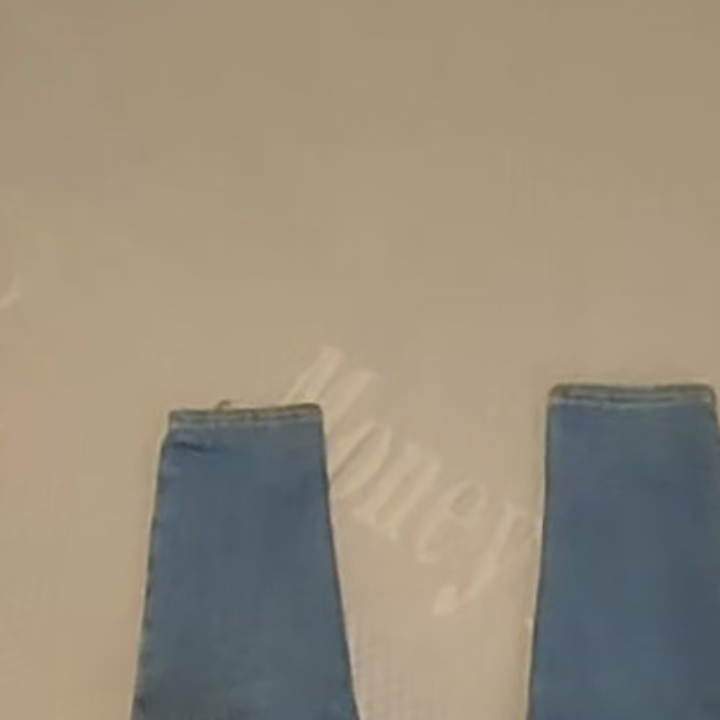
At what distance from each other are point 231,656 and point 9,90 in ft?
2.342

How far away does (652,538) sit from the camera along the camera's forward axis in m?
0.956

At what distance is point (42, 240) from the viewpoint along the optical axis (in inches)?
48.69

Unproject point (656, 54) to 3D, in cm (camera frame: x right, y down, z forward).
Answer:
(30.3, -31.2, 130.4)

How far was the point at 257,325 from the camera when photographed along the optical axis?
1.148 meters

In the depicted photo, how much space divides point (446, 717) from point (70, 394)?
41.5 cm

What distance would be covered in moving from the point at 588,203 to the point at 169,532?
0.533 m

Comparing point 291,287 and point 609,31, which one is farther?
point 609,31

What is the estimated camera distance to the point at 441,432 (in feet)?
3.450

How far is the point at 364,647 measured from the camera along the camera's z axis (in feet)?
3.095

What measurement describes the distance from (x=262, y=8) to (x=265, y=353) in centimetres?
47.4

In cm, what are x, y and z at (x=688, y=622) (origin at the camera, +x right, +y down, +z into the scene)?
(23.0, 18.3, 91.7)

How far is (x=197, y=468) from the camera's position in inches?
40.25

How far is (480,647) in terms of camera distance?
3.062ft

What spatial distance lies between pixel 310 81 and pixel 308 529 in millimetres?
555

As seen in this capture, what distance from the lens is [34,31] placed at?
1397mm

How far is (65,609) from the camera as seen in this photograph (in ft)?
3.194

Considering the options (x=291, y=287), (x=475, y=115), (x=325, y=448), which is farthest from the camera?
(x=475, y=115)

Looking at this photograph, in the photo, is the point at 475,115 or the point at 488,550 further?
the point at 475,115

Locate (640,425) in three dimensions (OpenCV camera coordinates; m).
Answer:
(0.217, 0.050, 1.003)

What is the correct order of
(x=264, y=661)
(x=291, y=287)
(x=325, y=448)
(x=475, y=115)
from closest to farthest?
(x=264, y=661)
(x=325, y=448)
(x=291, y=287)
(x=475, y=115)

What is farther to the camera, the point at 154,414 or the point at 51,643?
the point at 154,414

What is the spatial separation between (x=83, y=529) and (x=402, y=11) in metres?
0.682
